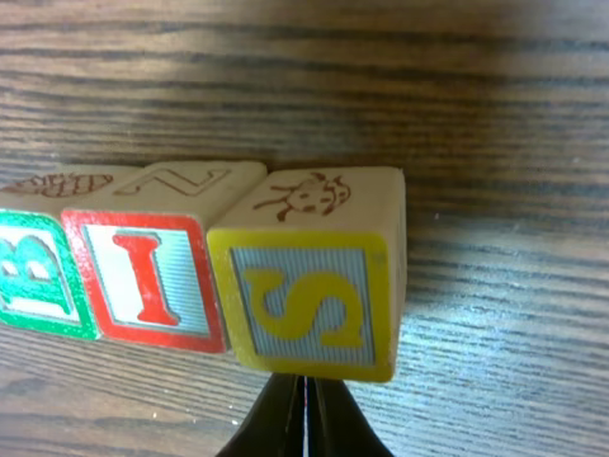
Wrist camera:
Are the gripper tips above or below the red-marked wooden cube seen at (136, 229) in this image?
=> Below
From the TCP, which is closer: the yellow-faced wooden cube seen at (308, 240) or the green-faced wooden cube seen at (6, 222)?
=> The yellow-faced wooden cube
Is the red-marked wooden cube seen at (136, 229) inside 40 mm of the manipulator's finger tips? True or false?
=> False
